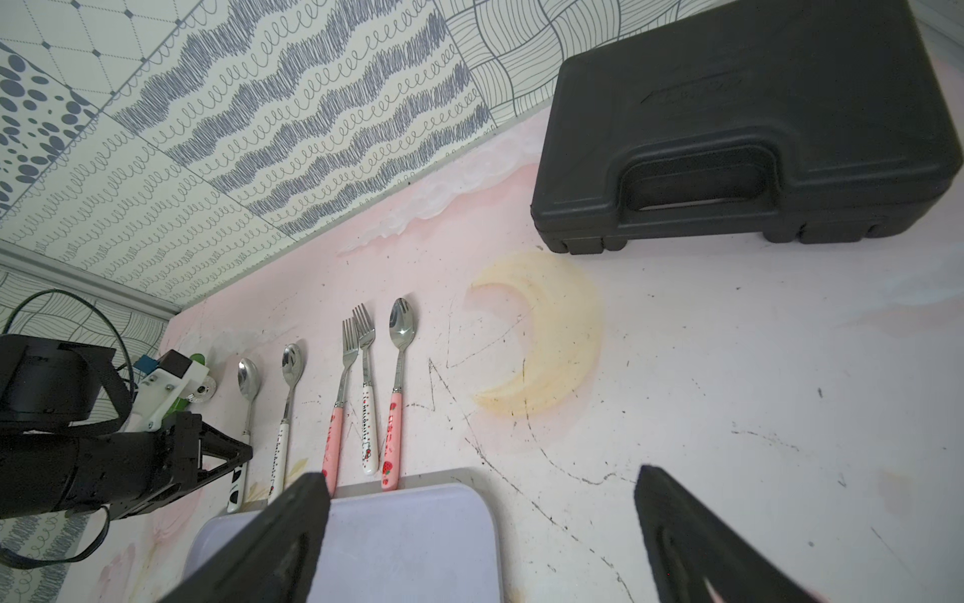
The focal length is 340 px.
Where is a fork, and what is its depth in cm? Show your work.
Location: (366, 327)
Endpoints: (362, 304), (373, 474)
Apparent size = sqrt((373 - 362)^2 + (474 - 304)^2) = 170 px
Physical size ≈ 19.1 cm
Depth = focal length * physical size / apparent size = 340 * 19.1 / 170 = 38.2 cm
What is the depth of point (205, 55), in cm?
39.7
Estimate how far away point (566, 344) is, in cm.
28.6
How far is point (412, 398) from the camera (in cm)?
33.7
